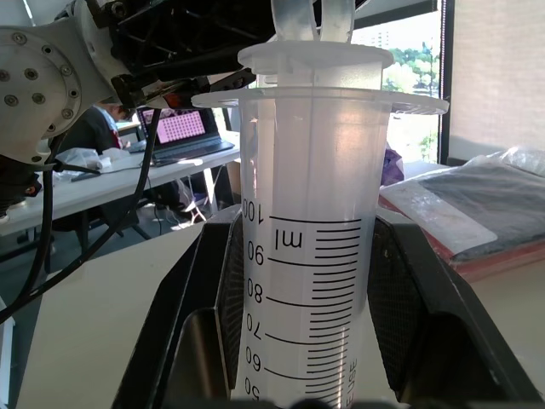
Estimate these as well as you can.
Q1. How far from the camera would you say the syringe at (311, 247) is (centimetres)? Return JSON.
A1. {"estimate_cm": 7.5}

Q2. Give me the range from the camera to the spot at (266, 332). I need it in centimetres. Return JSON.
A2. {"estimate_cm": 8.6}

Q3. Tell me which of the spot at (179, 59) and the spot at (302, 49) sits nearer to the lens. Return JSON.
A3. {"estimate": "spot at (302, 49)"}

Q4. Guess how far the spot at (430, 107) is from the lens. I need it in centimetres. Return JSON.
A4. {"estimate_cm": 7.5}

